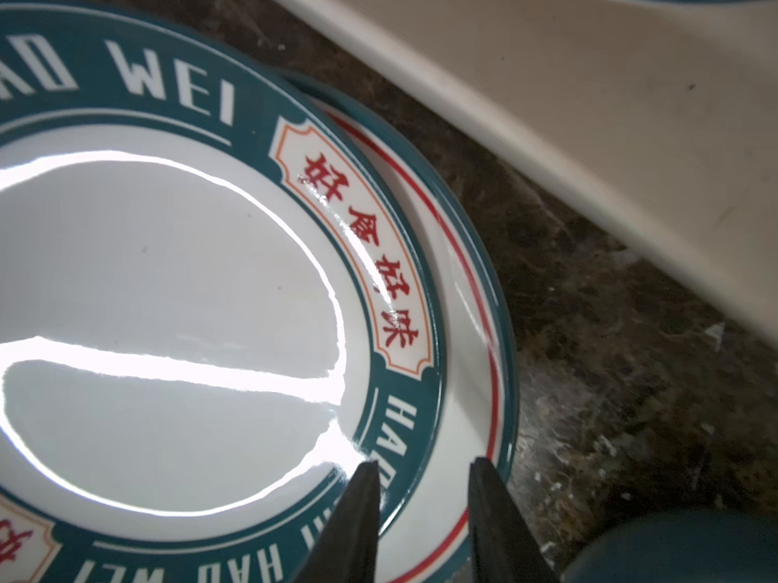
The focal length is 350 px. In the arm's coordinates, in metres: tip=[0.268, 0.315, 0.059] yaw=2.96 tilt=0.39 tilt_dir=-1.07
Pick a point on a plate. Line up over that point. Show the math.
Plate: pixel (186, 343)
Spot straight below the gripper: (442, 419)
Offset right in the image ≈ -0.093 m
Offset up in the image ≈ 0.023 m
Image right, in the arm's axes = (cos(yaw), sin(yaw)) = (cos(2.96), sin(2.96)) = (-0.984, 0.181)
Image up, in the arm's axes = (-sin(yaw), cos(yaw)) = (-0.181, -0.984)
Move = offset right · image right + offset up · image up = -0.093 · (-0.984, 0.181) + 0.023 · (-0.181, -0.984) = (0.087, -0.039) m
Goal = tip + move = (0.268, 0.315) + (0.087, -0.039) = (0.355, 0.276) m
Length of the move = √(0.087² + (-0.039)²) = 0.095 m
Lined up to begin with (within 0.02 m)? 0.095 ≥ 0.02, so no
